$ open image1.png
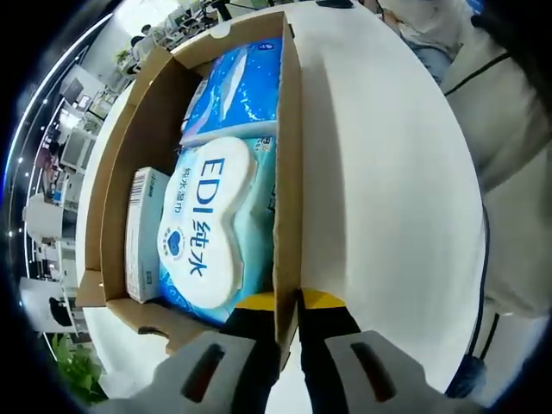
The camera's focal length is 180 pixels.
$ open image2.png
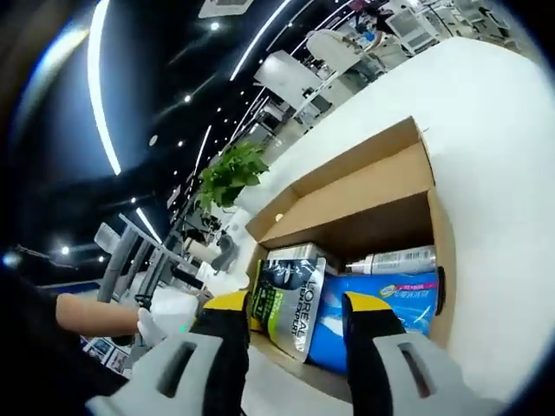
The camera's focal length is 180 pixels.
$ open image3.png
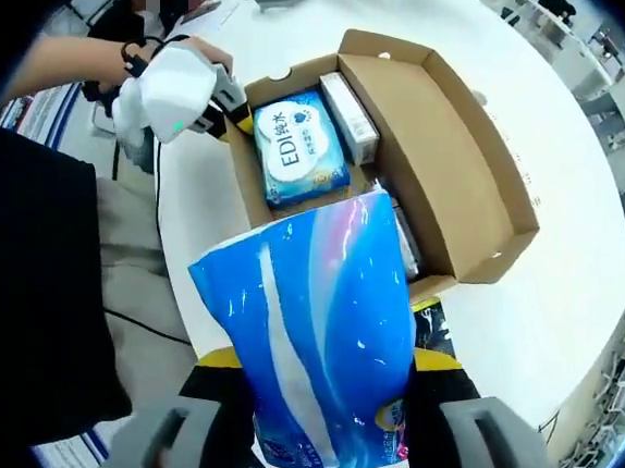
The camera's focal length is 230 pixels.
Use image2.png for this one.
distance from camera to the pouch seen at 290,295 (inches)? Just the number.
7.9
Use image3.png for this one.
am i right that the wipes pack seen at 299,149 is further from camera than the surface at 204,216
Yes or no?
no
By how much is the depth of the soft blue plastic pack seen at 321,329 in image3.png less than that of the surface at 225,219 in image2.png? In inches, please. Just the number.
57.0
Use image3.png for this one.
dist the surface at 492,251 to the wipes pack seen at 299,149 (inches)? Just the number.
9.3
